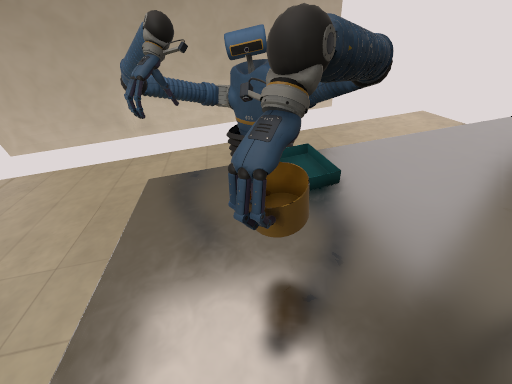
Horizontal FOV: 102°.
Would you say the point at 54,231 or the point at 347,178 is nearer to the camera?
the point at 347,178

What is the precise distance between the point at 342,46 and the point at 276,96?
4.61 inches

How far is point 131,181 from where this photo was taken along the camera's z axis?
2.775m

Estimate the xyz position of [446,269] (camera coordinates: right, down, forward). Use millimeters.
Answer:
(406, 165, 446)

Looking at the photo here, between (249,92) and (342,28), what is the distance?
0.487 feet

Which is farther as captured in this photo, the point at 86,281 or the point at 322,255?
the point at 86,281

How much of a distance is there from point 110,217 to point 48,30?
334.6 centimetres

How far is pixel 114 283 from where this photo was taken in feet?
1.651

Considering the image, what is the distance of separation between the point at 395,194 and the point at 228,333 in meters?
0.614

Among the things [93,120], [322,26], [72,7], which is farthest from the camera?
[93,120]

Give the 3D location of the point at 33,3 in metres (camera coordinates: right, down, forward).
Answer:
(-3.206, -2.717, 3.014)

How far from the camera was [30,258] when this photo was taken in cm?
183.5

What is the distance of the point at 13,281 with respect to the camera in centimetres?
165.3

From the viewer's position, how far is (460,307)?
15.18 inches

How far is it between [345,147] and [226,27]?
374.8 cm

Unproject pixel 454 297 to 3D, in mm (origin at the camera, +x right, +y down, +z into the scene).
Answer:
(380, 202, 400)

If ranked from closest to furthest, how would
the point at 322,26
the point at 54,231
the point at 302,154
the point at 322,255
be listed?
the point at 322,26, the point at 322,255, the point at 302,154, the point at 54,231

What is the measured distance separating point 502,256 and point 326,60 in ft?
1.901

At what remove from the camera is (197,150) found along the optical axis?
11.107ft

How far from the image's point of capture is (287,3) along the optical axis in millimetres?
3482

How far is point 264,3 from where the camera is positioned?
3.434 metres

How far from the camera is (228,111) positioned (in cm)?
429.6
